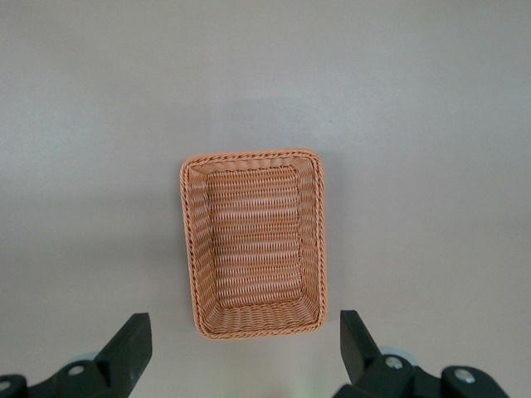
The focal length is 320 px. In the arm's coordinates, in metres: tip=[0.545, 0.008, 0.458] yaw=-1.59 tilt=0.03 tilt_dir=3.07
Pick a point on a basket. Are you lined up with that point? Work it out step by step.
Basket: pixel (192, 241)
Going straight down, the gripper lands at: (259, 197)
Error right in the picture ≈ -0.118 m
Error up in the picture ≈ -0.070 m
Picture right, in the arm's axes = (cos(yaw), sin(yaw)) = (cos(-1.59), sin(-1.59)) = (-0.019, -1.000)
Picture up, in the arm's axes = (-sin(yaw), cos(yaw)) = (1.000, -0.019)
Move = error right * picture right + error up * picture up = -0.118 * (-0.019, -1.000) + (-0.070) * (1.000, -0.019) = (-0.068, 0.119) m
Goal = tip + move = (0.545, 0.008) + (-0.068, 0.119) = (0.477, 0.127) m
Length of the move = sqrt((-0.068)^2 + 0.119^2) = 0.137 m
Lined up (within 0.02 m)? 0.137 >= 0.02, so no
